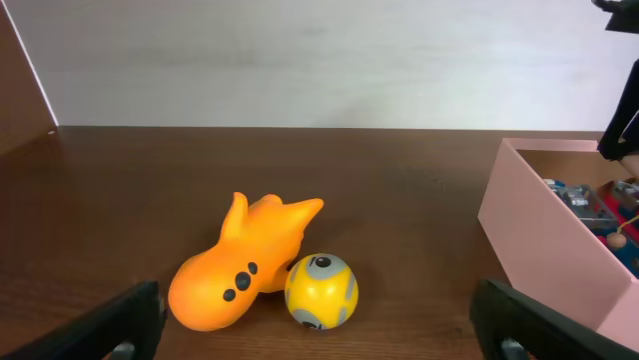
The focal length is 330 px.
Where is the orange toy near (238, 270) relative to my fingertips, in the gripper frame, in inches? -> The gripper should go 2.4 inches to the left, 3.8 inches down and 4.7 inches forward.
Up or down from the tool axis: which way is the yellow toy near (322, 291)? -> In the end effector's frame, the vertical direction toward the yellow toy near (322, 291) is down.
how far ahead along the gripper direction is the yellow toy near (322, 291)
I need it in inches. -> 4.3 inches more.
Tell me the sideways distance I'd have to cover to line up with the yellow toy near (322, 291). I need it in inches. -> About 0.1 inches to the right, I think.
